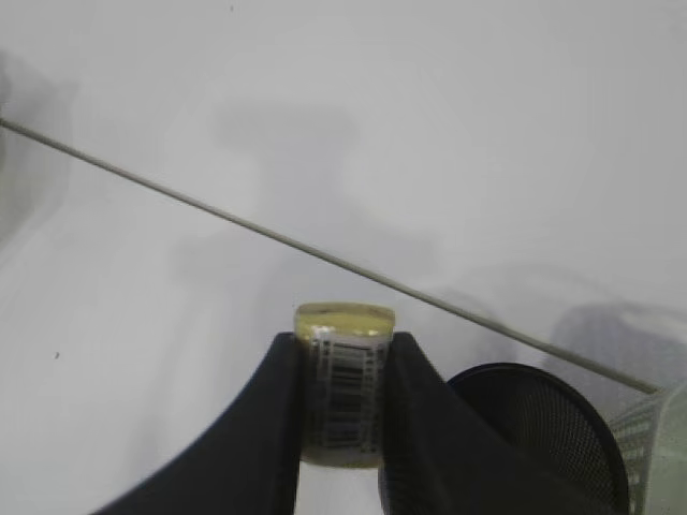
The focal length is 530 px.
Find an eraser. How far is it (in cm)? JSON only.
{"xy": [344, 384], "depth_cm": 10.7}
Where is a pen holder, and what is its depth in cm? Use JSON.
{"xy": [542, 430], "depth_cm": 22.0}
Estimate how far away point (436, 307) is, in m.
0.318
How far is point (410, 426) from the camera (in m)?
0.080
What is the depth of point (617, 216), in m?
0.351
